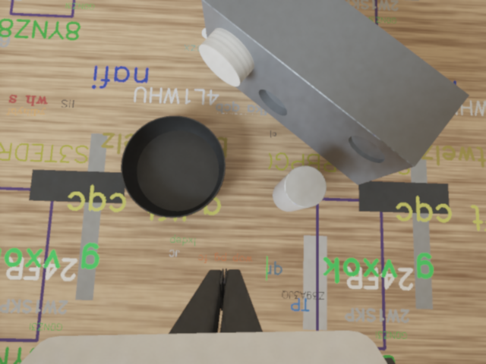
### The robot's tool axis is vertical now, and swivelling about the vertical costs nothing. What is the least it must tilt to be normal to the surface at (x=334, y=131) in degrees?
90

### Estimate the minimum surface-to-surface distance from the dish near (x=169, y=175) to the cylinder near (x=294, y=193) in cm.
4

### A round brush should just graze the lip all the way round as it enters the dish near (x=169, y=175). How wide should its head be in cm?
8

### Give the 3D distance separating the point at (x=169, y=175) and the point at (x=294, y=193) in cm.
12

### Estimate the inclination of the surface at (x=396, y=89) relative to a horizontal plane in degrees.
0

